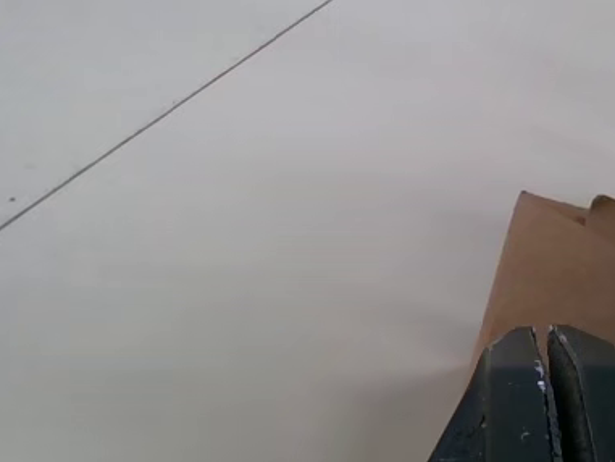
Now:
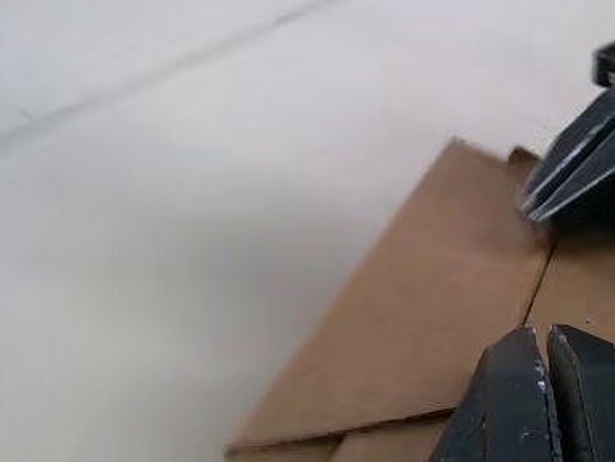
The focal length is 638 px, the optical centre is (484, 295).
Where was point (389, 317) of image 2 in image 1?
hidden
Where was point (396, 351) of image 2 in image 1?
out of view
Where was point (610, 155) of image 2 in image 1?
moved
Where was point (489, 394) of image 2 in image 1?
on the gripper
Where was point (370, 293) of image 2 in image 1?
hidden
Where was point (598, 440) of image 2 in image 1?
on the gripper
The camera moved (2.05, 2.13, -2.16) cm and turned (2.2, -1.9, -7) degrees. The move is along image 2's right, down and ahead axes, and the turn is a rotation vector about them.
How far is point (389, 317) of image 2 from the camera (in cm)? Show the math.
In image 1: hidden, so can't triangulate
Depth by eye: about 11.1 cm
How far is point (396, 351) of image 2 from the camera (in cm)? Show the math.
In image 1: out of view, so can't triangulate
Depth by eye: about 10.5 cm
